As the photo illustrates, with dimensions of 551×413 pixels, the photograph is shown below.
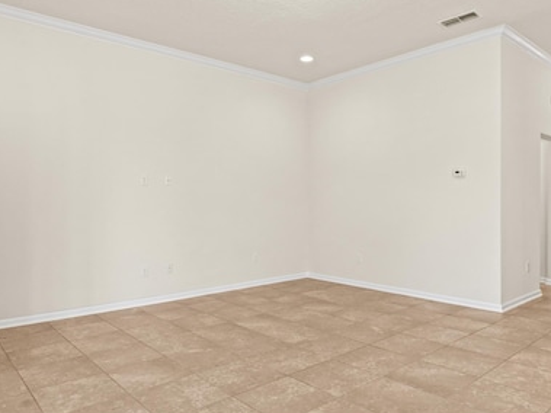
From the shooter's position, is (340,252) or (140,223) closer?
(140,223)

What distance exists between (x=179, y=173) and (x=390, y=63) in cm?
313

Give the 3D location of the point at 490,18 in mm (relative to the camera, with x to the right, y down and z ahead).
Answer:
(2194, -1916, 4282)

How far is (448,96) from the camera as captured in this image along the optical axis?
16.5ft

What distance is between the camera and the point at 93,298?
468 cm

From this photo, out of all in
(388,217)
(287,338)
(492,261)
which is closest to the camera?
(287,338)

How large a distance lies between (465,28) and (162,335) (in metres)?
4.43

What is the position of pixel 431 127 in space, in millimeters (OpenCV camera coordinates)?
(1930, -980, 5220)

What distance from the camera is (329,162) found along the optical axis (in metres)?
6.57

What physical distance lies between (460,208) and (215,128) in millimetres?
3264

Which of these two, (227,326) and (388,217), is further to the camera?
(388,217)

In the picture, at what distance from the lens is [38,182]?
433 cm

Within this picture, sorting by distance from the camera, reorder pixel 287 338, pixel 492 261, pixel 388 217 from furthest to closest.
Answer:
pixel 388 217 → pixel 492 261 → pixel 287 338

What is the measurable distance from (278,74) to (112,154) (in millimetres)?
2829

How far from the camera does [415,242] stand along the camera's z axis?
5.39 meters

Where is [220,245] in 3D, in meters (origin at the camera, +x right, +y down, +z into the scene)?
(-0.74, 0.52, 5.78)

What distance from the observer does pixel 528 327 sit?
405 centimetres

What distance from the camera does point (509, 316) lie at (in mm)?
4434

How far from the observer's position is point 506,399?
2592 millimetres

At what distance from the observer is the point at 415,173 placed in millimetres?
5406

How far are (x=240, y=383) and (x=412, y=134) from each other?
3873 mm

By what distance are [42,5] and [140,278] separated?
2977 mm

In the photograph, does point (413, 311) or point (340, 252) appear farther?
point (340, 252)
